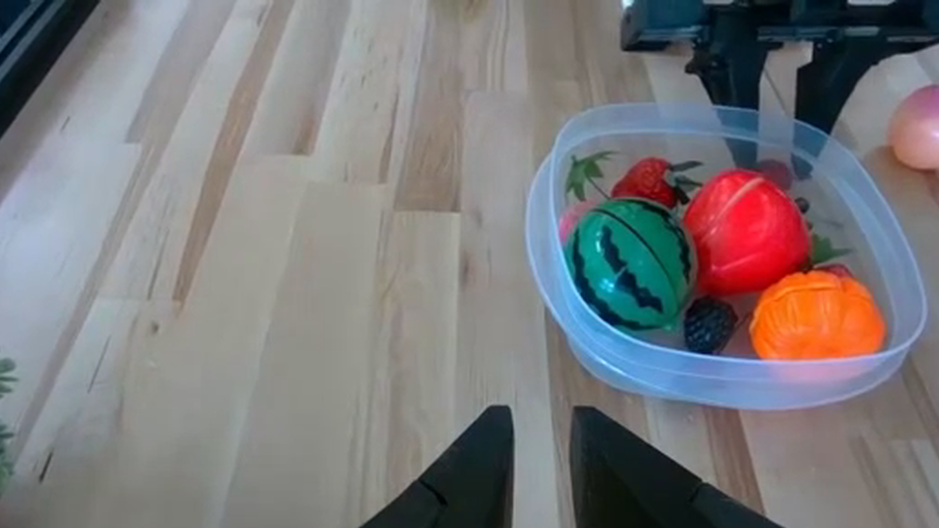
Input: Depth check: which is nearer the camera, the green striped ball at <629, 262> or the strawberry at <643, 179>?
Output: The green striped ball
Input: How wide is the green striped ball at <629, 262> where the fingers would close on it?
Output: 4.9 centimetres
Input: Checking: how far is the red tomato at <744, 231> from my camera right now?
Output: 25.4 centimetres
